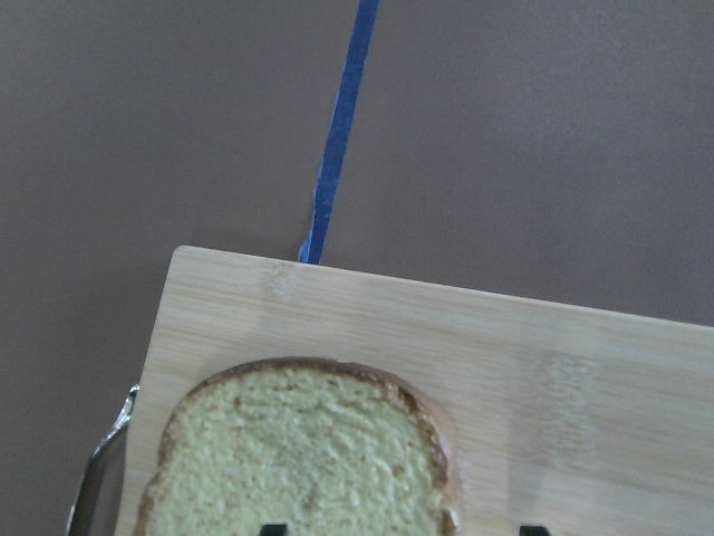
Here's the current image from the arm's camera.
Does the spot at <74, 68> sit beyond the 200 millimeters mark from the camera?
Yes.
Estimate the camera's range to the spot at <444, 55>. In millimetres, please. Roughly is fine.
230 millimeters.
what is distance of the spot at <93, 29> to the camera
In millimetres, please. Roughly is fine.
280 millimeters.
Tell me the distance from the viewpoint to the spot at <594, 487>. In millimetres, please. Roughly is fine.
176 millimeters.
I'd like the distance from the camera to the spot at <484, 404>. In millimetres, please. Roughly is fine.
187 millimeters.
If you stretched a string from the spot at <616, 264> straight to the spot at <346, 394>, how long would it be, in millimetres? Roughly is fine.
114 millimeters.
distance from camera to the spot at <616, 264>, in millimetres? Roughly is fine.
197 millimeters.
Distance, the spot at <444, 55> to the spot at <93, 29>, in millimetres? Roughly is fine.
193 millimeters.
